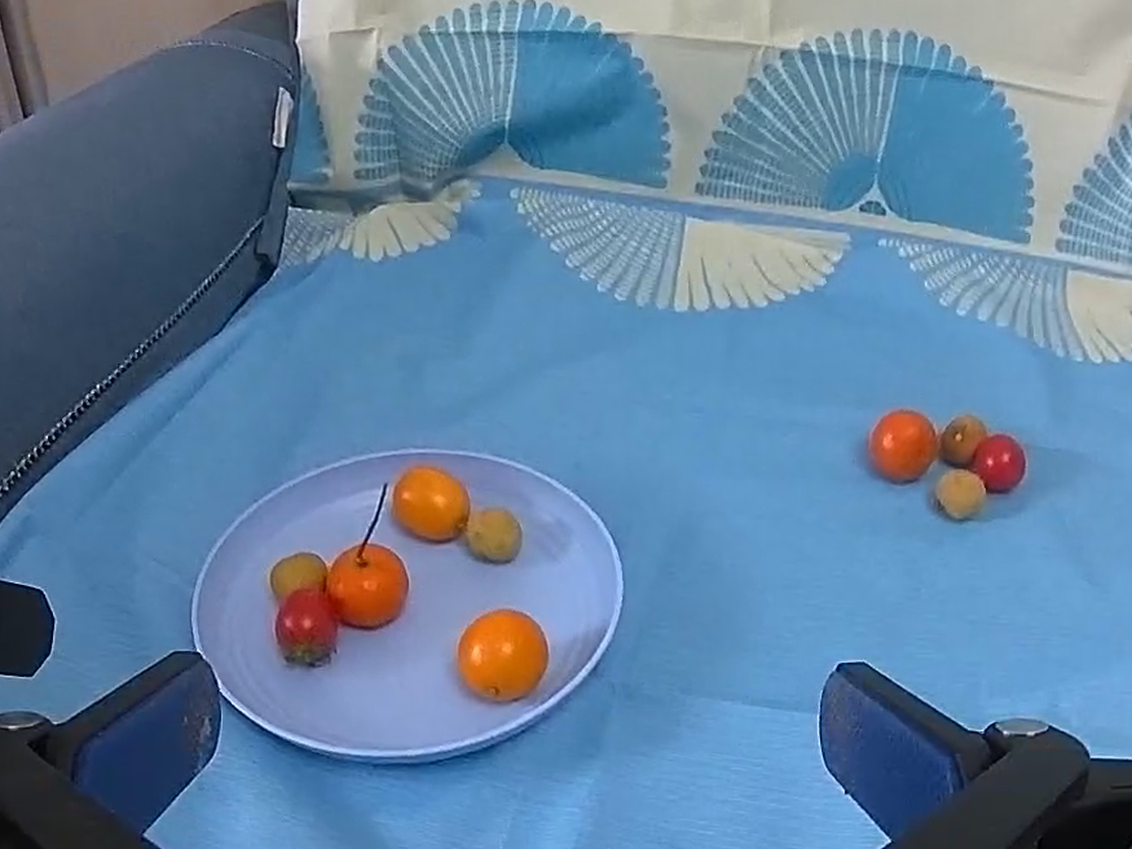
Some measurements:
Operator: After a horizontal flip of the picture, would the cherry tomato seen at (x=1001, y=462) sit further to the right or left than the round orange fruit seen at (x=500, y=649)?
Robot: left
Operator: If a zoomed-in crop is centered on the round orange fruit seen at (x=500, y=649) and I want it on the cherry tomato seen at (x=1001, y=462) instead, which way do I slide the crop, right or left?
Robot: right
